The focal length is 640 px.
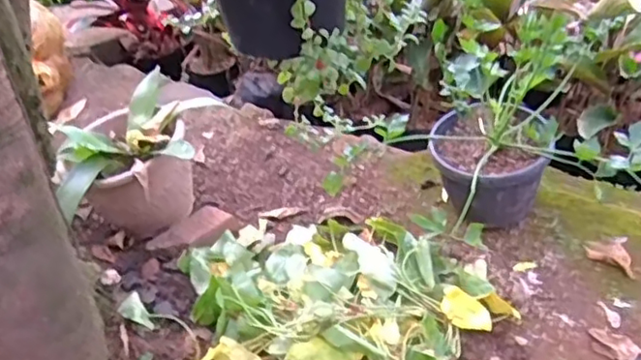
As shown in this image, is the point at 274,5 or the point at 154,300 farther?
the point at 154,300

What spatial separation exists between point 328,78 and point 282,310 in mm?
409

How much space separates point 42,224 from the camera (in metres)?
0.58

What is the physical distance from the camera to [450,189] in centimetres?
101.9

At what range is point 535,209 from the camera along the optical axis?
1063 mm

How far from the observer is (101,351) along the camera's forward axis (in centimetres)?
72.1

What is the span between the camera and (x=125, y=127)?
3.748 feet

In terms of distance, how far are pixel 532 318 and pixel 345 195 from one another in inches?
15.75

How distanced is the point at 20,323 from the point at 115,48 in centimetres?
147.0

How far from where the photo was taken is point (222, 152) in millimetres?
1331

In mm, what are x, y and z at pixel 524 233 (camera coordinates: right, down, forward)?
(331, 87, 1034)

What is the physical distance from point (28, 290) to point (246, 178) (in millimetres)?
697

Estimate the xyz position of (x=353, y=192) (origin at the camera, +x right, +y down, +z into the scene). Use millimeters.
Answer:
(62, 22, 1177)

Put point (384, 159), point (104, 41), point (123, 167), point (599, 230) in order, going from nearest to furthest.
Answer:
point (599, 230) → point (123, 167) → point (384, 159) → point (104, 41)

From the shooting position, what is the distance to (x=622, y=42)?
4.300 ft

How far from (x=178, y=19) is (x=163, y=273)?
0.98 metres

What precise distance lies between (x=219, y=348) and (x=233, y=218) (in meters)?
0.31

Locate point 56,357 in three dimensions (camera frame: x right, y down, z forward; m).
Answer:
(-0.264, 0.178, 0.637)

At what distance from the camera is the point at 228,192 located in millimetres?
1243

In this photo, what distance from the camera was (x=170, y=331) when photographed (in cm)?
94.7

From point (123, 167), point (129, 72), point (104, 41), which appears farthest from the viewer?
point (104, 41)

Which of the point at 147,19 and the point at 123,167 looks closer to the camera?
the point at 123,167

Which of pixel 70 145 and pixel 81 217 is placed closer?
pixel 70 145
